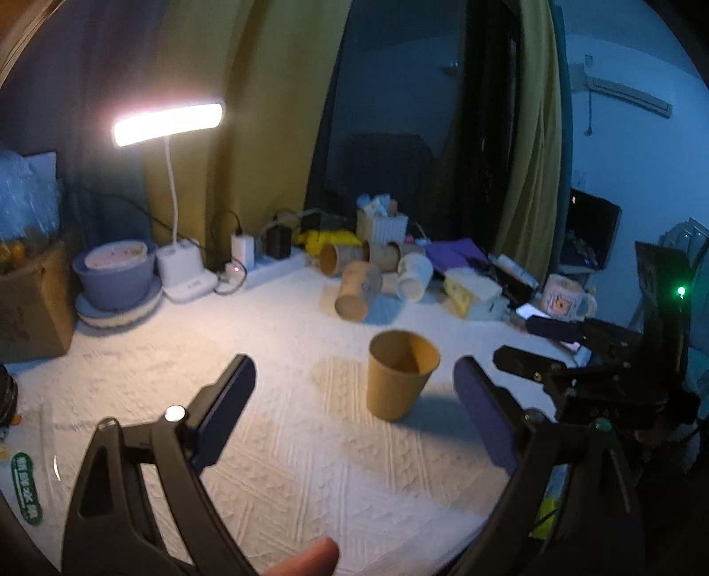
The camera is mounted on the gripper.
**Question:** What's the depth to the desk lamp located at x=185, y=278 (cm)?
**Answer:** 42.6

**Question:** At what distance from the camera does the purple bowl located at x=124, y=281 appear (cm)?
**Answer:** 29.0

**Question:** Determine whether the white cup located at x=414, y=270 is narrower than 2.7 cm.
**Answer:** no

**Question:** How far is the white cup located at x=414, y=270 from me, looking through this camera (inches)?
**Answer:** 19.1

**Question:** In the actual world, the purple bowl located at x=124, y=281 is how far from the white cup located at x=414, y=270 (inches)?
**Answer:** 19.1

